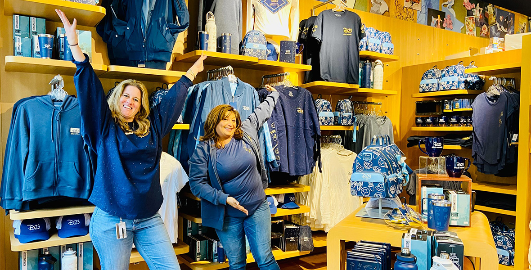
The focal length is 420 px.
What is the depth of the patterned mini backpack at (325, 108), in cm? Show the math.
Edges: (320, 94), (328, 125)
True size ≈ 35.2 cm
Size in the image = √((328 - 320)² + (125 - 94)²) = 32 px
Depth = focal length × true size / size in the image = 420 × 35.2 / 32 = 462.0 cm
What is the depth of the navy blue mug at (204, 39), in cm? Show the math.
Edges: (203, 31), (202, 50)
True size ≈ 16.5 cm
Size in the image = √((203 - 202)² + (50 - 31)²) = 19 px
Depth = focal length × true size / size in the image = 420 × 16.5 / 19 = 364.7 cm
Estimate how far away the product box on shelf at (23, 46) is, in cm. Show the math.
Edges: (22, 37), (22, 56)
True size ≈ 13.2 cm
Size in the image = 56 - 37 = 19 px
Depth = focal length × true size / size in the image = 420 × 13.2 / 19 = 291.8 cm
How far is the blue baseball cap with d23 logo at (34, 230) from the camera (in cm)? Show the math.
Edges: (14, 230), (50, 228)
True size ≈ 24.5 cm
Size in the image = √((50 - 14)² + (230 - 228)²) = 36 px
Depth = focal length × true size / size in the image = 420 × 24.5 / 36 = 285.8 cm
